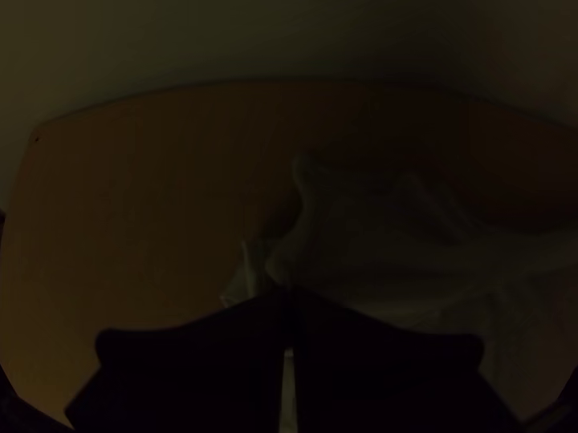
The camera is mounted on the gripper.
how far is it the spot at pixel (326,139) to the spot at pixel (122,267)
Measure in inches. Tell me briefly.
8.8in
Measure how far the spot at pixel (134,291) and the spot at pixel (360,10) are from each other. Measure in inches. Tell me briefly.
Straight line: 14.0in.
The spot at pixel (449,305) or the spot at pixel (122,267): which one is farther away from the camera? Tell me briefly.
My answer is the spot at pixel (122,267).
Next, the distance between the spot at pixel (121,184) and the spot at pixel (243,178). Measure in inches. Tell me briefly.
About 4.9in, straight-line.
the spot at pixel (134,291) vs the spot at pixel (360,10), which is further away
Tell me briefly.
My answer is the spot at pixel (360,10).
At what distance from the camera does the spot at pixel (326,139) appear? Measure in inches. Tell me briefly.
Somewhere near 10.4in.
How far into the scene is the spot at pixel (243,178), counting from the camera? Measure in inches. Tell me briefly.
Maybe 9.6in.
